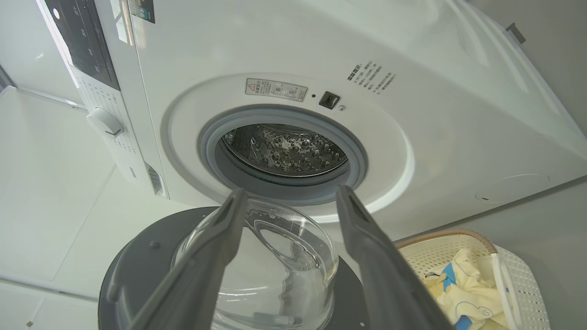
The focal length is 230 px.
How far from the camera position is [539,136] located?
10.87 inches

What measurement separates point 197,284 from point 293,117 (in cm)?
27.6

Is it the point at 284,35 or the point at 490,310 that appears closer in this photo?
the point at 284,35

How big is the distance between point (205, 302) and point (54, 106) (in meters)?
1.71

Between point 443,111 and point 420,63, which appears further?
point 443,111

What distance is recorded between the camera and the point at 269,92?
29.3cm

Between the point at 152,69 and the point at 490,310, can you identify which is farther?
the point at 490,310

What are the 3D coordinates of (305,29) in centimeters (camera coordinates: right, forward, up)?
(1.2, 20.7, 12.4)

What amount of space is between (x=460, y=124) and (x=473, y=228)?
0.36 metres

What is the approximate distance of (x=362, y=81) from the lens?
24.4 centimetres

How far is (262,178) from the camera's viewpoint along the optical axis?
0.56 metres

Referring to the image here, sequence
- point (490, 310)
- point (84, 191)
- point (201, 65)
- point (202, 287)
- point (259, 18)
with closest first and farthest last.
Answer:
point (202, 287) → point (259, 18) → point (201, 65) → point (490, 310) → point (84, 191)

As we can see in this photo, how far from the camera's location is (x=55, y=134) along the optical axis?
1.08m

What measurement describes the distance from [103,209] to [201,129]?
29.51 inches

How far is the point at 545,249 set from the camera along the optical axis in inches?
14.89

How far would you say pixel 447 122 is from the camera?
27.5 centimetres

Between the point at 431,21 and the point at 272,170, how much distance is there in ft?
1.32

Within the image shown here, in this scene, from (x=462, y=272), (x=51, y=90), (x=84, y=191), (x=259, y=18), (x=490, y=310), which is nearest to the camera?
(x=259, y=18)

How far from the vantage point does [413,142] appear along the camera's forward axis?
31.2 cm

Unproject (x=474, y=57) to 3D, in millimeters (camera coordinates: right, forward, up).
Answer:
(246, 300, 145)

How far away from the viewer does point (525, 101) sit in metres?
0.31

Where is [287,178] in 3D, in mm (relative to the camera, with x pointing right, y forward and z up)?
(-11, 558, -32)

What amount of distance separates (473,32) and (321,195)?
41.7cm
